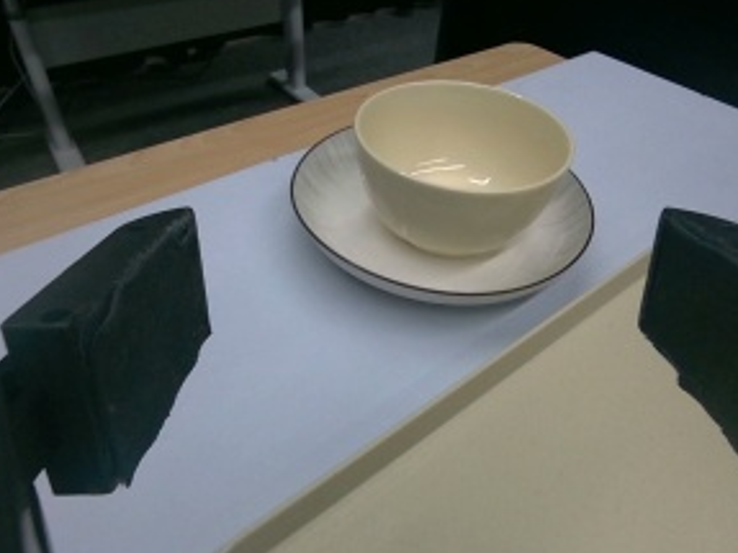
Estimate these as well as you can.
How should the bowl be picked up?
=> Grip it gently by the rim and lift it straight up so it doesn't knock against what's beneath it.
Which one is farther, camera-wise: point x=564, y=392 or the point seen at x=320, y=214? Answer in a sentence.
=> The point seen at x=320, y=214 is the more distant one.
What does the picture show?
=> A cream bowl sits on a dark-rimmed plate on a pale table surface, with a beige flat object in front and two dark gripper fingers at the sides.
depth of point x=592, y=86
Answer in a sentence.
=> Point x=592, y=86 sits about 52.6 cm away.
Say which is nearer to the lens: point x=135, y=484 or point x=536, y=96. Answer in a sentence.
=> Point x=135, y=484 is closest.
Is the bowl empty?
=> Yes, it's empty.
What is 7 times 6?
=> 7 times 6 is 42.
